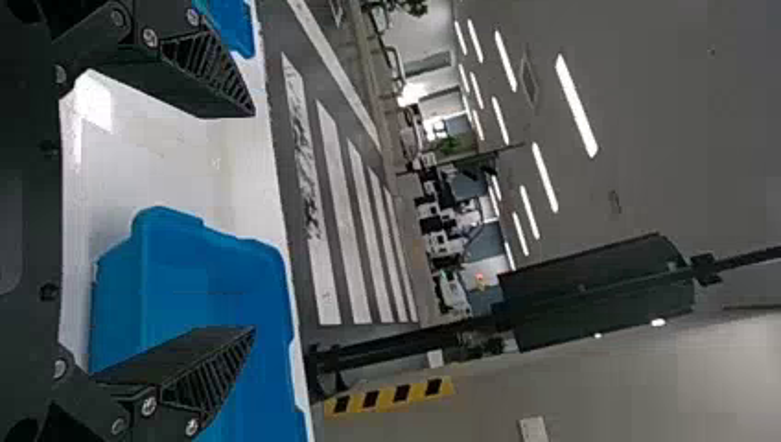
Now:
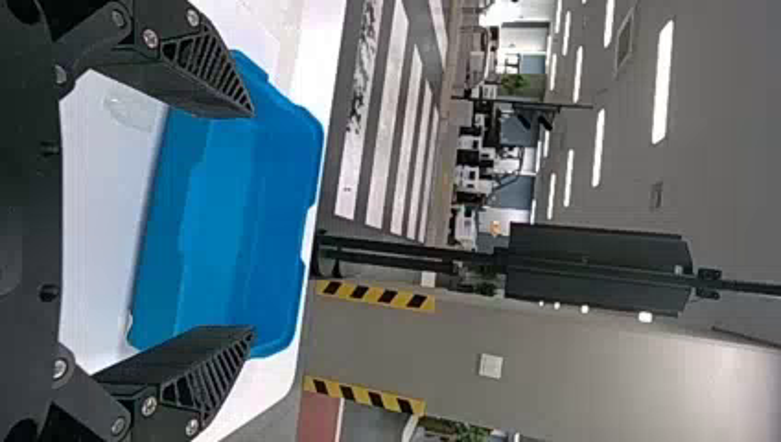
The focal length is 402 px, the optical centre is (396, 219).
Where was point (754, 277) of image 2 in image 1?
[736, 247]
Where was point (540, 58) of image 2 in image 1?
[462, 116]
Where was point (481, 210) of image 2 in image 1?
[461, 269]
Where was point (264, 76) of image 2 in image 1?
[199, 222]
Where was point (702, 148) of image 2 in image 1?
[635, 148]
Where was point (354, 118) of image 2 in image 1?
[312, 224]
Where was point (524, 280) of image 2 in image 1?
[533, 329]
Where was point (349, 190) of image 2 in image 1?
[328, 295]
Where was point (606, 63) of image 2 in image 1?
[521, 103]
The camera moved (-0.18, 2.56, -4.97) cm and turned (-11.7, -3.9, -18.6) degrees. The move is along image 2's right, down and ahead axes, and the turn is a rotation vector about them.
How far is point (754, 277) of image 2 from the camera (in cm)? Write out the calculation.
In image 1: (736, 247)
Lens distortion: small
Without the rotation = (736, 247) rotated by (11.7, 3.9, 18.6) degrees = (762, 282)
Parallax in x = 762 - 754 = 8 px, too small to triangulate
Depth: about 247.5 cm
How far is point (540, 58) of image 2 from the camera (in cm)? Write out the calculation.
In image 1: (462, 116)
Lens distortion: small
Without the rotation = (462, 116) rotated by (11.7, 3.9, 18.6) degrees = (542, 56)
Parallax in x = 542 - 540 = 2 px, too small to triangulate
Depth: about 770.9 cm
